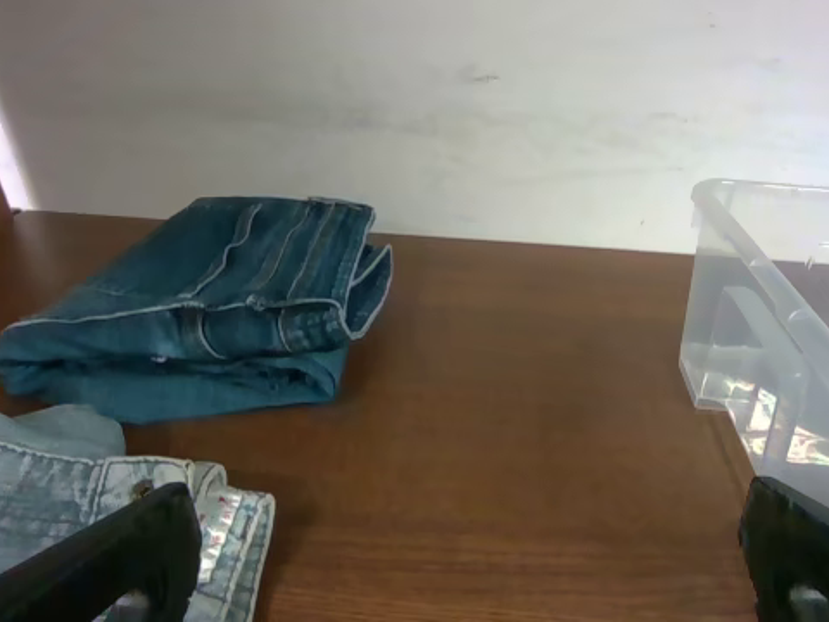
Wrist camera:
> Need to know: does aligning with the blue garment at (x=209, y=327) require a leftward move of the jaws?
Yes.
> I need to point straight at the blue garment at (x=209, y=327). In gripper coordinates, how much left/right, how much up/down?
0.164 metres to the left, then 0.089 metres down.
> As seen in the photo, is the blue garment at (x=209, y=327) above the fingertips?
Yes.
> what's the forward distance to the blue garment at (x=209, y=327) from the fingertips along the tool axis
0.236 metres.
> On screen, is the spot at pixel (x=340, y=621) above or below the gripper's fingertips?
Below.
